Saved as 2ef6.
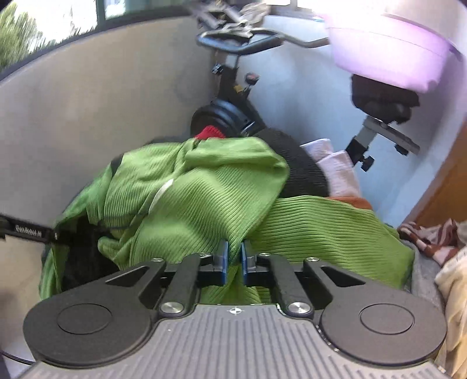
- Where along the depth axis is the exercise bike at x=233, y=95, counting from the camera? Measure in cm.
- 81.2 centimetres
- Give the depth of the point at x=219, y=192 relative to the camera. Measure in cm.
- 19.0 centimetres
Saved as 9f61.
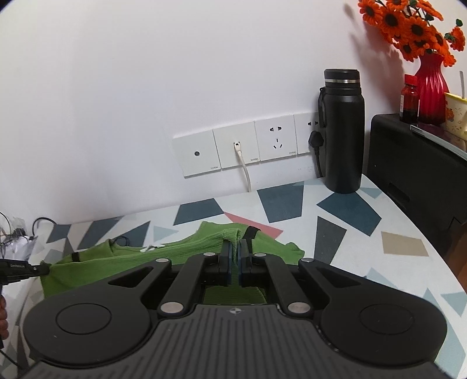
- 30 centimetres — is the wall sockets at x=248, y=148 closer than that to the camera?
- nope
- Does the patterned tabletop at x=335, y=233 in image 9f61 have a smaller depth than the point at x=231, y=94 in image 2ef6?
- yep
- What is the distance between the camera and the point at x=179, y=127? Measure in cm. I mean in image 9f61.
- 41.4 centimetres
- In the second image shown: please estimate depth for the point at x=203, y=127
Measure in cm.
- 41.7 centimetres
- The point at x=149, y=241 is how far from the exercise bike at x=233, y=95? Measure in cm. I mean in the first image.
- 78.0 centimetres
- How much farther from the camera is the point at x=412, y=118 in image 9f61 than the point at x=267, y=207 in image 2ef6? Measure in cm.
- 12.4 centimetres
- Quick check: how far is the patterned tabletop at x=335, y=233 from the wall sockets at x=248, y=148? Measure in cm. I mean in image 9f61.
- 23.9 centimetres
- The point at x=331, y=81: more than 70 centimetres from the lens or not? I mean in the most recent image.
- nope
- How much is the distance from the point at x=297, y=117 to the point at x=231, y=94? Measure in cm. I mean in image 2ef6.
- 38.1 centimetres
